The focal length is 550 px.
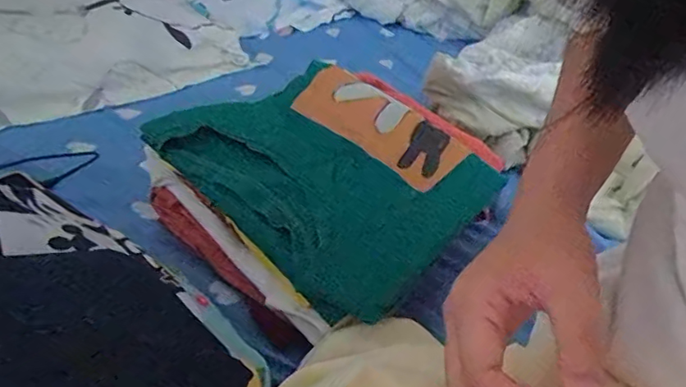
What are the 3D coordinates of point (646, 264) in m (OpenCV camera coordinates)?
(0.167, 0.039, 0.290)

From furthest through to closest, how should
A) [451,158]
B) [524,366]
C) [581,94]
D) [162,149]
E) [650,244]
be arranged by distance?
1. [451,158]
2. [162,149]
3. [650,244]
4. [524,366]
5. [581,94]

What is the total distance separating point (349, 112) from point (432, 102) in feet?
0.541

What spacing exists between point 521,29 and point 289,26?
0.410 meters

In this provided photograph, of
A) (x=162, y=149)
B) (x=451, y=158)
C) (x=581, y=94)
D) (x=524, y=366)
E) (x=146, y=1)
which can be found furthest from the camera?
(x=146, y=1)

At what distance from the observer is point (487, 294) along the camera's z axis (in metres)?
0.246

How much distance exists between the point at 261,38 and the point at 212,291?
0.572 meters

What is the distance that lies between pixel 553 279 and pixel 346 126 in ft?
1.111

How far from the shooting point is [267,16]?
96.4 cm

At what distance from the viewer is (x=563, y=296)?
0.779ft

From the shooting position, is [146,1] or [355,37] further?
[355,37]

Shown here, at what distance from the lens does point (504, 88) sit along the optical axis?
608 millimetres

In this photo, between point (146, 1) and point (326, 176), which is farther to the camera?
point (146, 1)

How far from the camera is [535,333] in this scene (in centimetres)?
23.0

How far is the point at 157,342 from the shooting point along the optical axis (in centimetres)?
30.9

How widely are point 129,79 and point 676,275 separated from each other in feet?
2.293

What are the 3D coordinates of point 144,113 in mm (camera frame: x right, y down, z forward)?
(-261, -105, 748)

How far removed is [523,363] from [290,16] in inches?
34.42

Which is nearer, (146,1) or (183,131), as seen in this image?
(183,131)

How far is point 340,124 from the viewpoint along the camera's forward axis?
55.4cm

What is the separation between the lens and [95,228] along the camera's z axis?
356 mm

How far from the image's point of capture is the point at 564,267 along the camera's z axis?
0.802ft

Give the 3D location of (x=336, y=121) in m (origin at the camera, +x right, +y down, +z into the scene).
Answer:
(-0.005, -0.073, 0.557)
